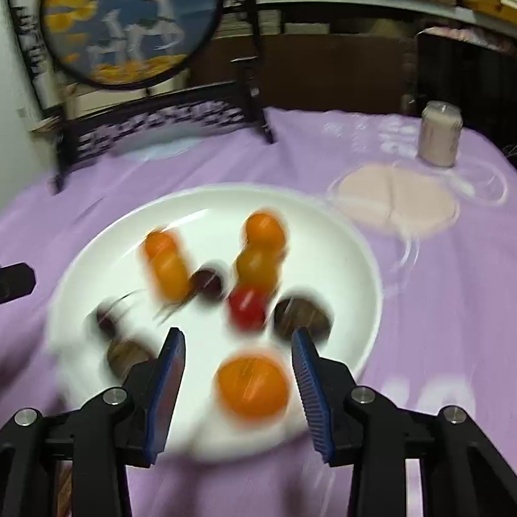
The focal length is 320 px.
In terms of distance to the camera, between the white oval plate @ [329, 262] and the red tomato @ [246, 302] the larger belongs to the white oval plate.
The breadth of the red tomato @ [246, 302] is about 2.5 cm.
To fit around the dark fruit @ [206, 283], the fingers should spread 2.5 cm.
